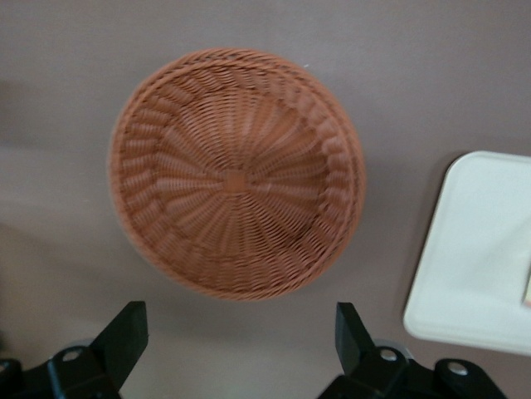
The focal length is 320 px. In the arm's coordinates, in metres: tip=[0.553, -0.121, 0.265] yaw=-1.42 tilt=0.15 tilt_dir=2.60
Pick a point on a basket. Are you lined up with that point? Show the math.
Basket: at (236, 174)
Spot straight below the gripper: (275, 190)
Offset right in the picture ≈ -0.049 m
Offset up in the picture ≈ 0.019 m
Picture right, in the arm's axes = (cos(yaw), sin(yaw)) = (cos(-1.42), sin(-1.42)) = (0.150, -0.989)
Picture up, in the arm's axes = (-sin(yaw), cos(yaw)) = (0.989, 0.150)
Move = offset right * picture right + offset up * picture up = -0.049 * (0.150, -0.989) + 0.019 * (0.989, 0.150) = (0.011, 0.051) m
Target = tip + move = (0.553, -0.121) + (0.011, 0.051) = (0.564, -0.070) m
Distance to move = sqrt(0.011^2 + 0.051^2) = 0.052 m
Lined up (within 0.02 m)? 0.052 >= 0.02, so no
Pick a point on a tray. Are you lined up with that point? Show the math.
Tray: at (473, 248)
Spot straight below the gripper: (275, 190)
Offset right in the picture ≈ 0.257 m
Offset up in the picture ≈ -0.079 m
Picture right, in the arm's axes = (cos(yaw), sin(yaw)) = (cos(-1.42), sin(-1.42)) = (0.150, -0.989)
Picture up, in the arm's axes = (-sin(yaw), cos(yaw)) = (0.989, 0.150)
Move = offset right * picture right + offset up * picture up = 0.257 * (0.150, -0.989) + (-0.079) * (0.989, 0.150) = (-0.040, -0.266) m
Target = tip + move = (0.553, -0.121) + (-0.040, -0.266) = (0.513, -0.387) m
Distance to move = sqrt((-0.040)^2 + (-0.266)^2) = 0.269 m
Lined up (within 0.02 m)? 0.269 >= 0.02, so no
